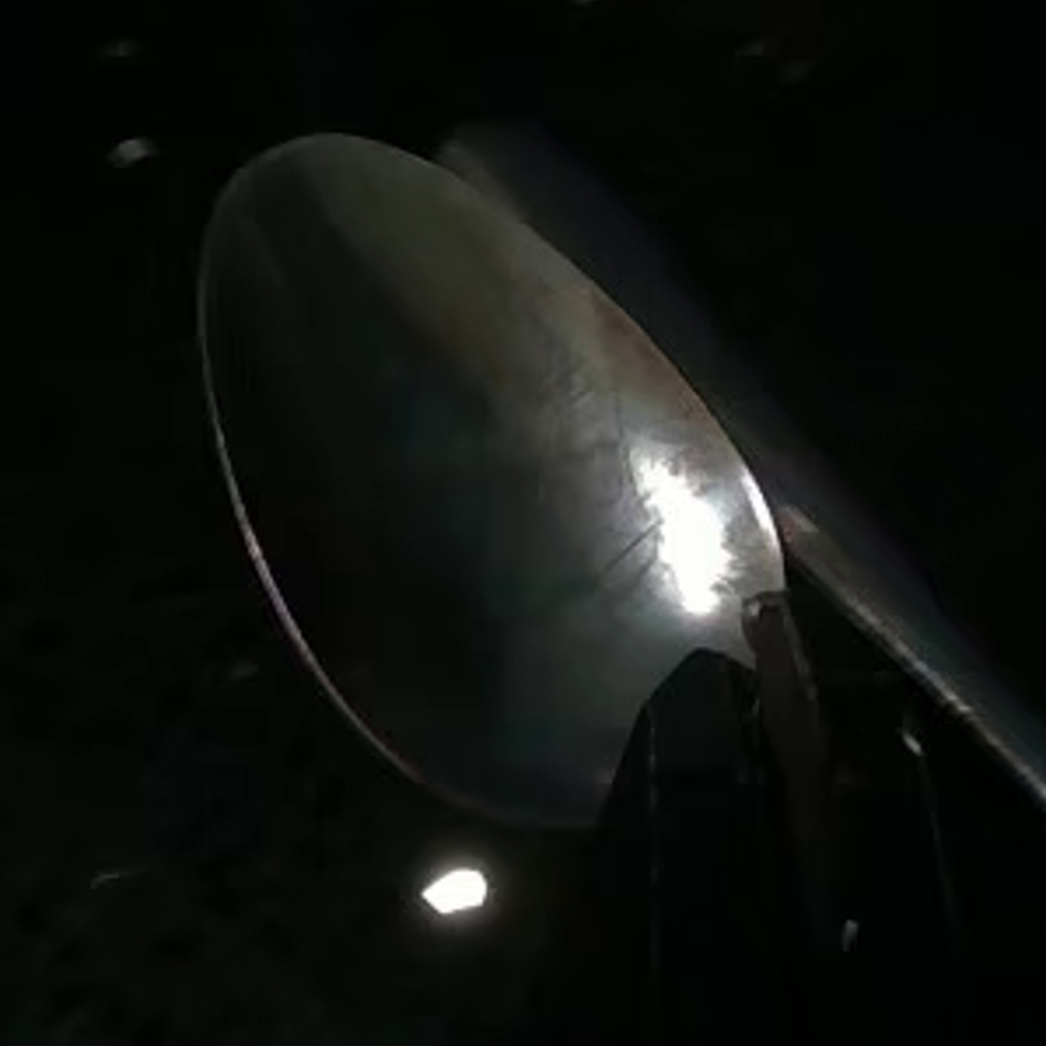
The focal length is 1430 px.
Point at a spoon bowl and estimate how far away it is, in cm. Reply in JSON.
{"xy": [456, 467], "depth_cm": 11.7}
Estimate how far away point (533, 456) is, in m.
0.12
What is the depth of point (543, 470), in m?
0.12
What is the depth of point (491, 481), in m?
0.12
